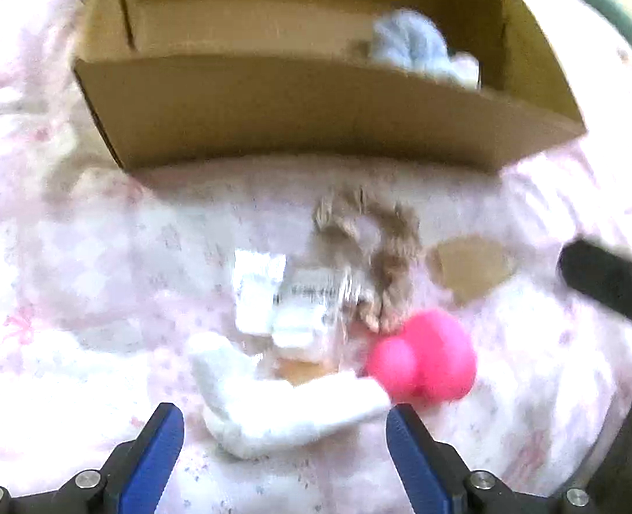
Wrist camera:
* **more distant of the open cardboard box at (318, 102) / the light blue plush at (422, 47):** light blue plush
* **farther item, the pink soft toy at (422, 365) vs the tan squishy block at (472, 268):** tan squishy block
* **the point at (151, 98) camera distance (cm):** 11.9
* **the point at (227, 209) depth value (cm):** 17.1
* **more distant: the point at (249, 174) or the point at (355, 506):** point at (249, 174)
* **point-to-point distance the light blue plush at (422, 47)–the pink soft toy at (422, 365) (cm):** 21.3
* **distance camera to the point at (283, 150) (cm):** 19.0
